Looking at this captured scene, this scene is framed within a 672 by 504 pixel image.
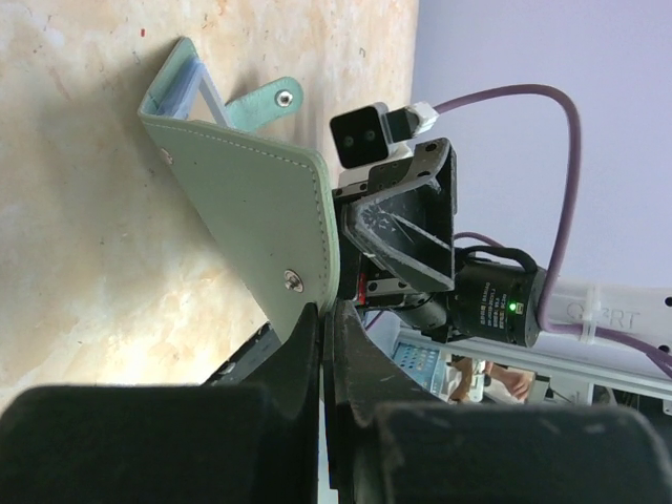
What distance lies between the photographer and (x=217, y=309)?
0.889ft

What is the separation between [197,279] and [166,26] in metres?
0.125

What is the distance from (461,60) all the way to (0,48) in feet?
2.260

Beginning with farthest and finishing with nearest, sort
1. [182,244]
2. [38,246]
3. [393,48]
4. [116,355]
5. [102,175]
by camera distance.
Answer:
[393,48] → [182,244] → [116,355] → [102,175] → [38,246]

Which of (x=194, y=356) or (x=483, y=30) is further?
(x=483, y=30)

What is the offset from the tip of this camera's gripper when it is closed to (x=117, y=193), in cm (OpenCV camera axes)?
(-8.8, -4.3, 3.5)

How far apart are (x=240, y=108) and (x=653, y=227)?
699 mm

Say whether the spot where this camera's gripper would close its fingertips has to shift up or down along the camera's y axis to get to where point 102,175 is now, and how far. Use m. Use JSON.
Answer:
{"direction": "up", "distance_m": 0.049}

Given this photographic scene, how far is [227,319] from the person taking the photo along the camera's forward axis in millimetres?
284

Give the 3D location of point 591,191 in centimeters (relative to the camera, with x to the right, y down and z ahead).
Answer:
(39.9, -9.4, 70.8)

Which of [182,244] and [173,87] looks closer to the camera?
[173,87]

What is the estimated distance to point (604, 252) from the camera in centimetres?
73.2

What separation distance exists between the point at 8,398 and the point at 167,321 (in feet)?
0.267

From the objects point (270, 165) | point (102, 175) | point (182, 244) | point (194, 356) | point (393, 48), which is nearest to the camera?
point (270, 165)

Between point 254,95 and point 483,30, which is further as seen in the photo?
point 483,30

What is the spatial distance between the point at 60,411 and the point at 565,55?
2.557ft

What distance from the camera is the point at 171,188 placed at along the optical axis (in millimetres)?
215

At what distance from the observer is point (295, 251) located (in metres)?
0.144

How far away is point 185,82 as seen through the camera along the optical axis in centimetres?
20.1

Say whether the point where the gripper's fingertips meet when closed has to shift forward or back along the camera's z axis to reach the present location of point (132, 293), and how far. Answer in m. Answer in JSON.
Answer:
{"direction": "forward", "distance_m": 0.053}

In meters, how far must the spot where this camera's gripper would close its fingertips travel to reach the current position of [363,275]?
0.139

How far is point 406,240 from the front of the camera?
0.775 feet

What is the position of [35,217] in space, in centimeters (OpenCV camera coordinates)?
(-10.2, -1.2, 15.2)

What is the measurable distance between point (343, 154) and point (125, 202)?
7.58 inches

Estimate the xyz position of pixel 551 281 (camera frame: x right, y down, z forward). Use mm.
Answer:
(148, 21, 312)

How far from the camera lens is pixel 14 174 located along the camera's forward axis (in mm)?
142

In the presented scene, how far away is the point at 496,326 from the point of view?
1.026 ft
